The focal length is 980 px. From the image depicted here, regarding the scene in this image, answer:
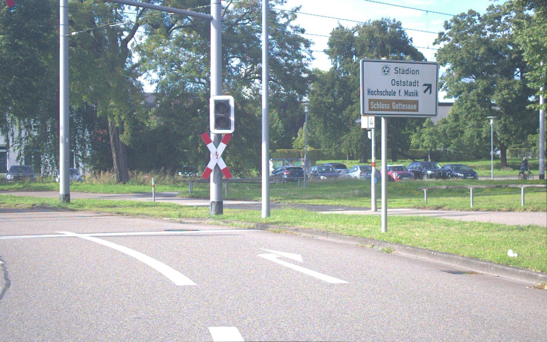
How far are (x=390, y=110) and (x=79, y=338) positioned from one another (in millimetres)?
11897

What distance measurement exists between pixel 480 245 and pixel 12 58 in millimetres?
23419

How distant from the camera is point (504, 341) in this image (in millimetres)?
8252

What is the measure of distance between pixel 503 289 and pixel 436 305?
185cm

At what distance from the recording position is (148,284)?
39.1 ft

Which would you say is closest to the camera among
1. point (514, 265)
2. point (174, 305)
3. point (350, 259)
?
point (174, 305)

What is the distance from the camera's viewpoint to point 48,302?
1022 centimetres

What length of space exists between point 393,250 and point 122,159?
4121 cm

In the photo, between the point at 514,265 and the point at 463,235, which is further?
the point at 463,235

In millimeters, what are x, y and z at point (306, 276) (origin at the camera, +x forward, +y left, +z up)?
(12864, -460, -1429)

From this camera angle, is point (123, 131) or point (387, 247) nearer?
point (387, 247)

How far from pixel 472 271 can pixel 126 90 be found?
31.5 metres

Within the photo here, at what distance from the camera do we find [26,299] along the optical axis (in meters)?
10.5

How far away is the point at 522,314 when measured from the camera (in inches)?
384

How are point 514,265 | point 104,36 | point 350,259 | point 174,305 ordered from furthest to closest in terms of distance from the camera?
point 104,36 → point 350,259 → point 514,265 → point 174,305

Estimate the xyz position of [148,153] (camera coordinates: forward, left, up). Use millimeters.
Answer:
(56471, 7122, 800)

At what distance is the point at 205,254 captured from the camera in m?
15.8

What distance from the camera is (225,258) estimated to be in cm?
1523

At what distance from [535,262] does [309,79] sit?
40.9 meters

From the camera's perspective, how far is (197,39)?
173ft

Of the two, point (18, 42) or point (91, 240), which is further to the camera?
point (18, 42)

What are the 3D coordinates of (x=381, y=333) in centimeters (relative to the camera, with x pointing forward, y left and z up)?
(860, -96, -145)

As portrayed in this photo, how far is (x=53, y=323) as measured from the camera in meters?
8.93
